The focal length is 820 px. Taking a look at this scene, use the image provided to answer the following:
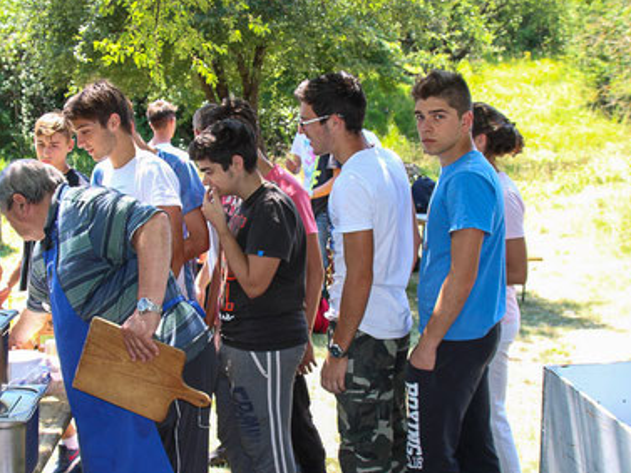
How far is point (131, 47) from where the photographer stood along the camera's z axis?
590 cm

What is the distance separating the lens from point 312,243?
136 inches

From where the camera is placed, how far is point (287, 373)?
319 centimetres

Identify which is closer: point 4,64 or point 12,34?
point 12,34

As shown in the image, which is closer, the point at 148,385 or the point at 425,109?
the point at 148,385

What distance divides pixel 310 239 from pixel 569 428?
1.39m

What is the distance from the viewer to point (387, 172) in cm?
302

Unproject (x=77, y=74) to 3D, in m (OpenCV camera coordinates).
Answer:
(-3.50, -2.39, 11.86)

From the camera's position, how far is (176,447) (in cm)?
266

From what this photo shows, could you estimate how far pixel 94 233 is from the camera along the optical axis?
242 cm

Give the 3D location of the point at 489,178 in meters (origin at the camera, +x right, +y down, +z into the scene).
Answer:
(0.58, -0.20, 2.82)

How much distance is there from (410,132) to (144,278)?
21.4 metres

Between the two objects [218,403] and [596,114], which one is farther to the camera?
[596,114]

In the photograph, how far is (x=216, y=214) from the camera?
3.07 meters

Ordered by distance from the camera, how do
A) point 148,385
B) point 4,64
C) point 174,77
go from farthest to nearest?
point 4,64
point 174,77
point 148,385

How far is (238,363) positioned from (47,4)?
980 centimetres

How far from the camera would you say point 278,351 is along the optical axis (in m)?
3.15

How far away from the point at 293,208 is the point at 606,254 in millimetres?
8456

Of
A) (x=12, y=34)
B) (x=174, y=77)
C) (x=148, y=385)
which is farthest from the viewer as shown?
(x=12, y=34)

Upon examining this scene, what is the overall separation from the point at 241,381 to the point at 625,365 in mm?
1371

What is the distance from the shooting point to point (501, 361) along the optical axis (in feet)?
11.9

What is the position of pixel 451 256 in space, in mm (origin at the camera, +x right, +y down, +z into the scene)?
(465, 71, 2867)

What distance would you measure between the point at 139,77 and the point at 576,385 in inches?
381
